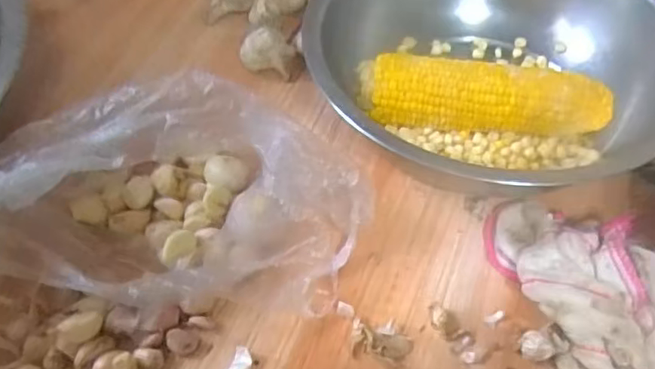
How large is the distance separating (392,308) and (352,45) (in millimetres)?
211

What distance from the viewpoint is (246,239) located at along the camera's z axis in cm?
39.3

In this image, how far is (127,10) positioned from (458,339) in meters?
0.459

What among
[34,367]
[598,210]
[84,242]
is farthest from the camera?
[598,210]

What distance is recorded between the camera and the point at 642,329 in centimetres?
33.8

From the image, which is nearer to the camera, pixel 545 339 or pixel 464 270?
pixel 545 339

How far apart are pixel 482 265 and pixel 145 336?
22.7 cm

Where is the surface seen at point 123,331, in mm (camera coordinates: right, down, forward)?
(-125, 90, 361)

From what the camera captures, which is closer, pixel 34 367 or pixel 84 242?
pixel 34 367

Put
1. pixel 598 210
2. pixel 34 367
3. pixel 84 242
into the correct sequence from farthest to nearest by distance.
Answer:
pixel 598 210 → pixel 84 242 → pixel 34 367

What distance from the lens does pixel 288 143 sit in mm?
381

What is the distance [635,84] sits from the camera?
434mm

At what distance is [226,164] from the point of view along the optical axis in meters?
0.431

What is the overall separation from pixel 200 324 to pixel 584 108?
310 mm

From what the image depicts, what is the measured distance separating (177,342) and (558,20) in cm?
38.6

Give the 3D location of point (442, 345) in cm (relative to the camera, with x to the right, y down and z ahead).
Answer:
(7.2, 10.1, 36.6)

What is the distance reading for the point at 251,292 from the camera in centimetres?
38.3

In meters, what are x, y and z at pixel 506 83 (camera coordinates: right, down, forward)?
(0.128, -0.072, 0.426)

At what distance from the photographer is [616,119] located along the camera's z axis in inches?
17.09

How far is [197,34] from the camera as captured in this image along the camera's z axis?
56.7 centimetres

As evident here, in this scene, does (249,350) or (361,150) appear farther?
(361,150)

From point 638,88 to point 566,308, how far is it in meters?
0.189

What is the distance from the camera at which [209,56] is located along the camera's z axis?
0.528 m
